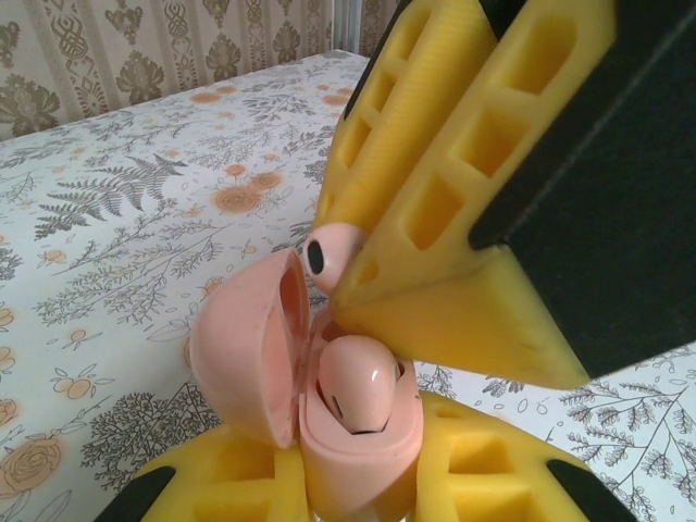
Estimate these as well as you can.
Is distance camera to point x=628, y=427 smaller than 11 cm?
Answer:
no
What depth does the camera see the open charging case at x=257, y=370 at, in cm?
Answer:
5.9 cm from the camera.
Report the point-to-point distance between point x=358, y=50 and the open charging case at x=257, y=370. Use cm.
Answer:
I get 89.0 cm.
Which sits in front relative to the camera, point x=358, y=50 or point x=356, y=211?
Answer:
That's point x=356, y=211.
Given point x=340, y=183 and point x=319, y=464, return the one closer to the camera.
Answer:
Point x=319, y=464.
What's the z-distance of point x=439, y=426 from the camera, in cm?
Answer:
Maybe 7.1 cm.
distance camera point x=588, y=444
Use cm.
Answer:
It's 23.6 cm away.
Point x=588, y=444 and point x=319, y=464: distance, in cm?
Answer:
That's roughly 23.3 cm.
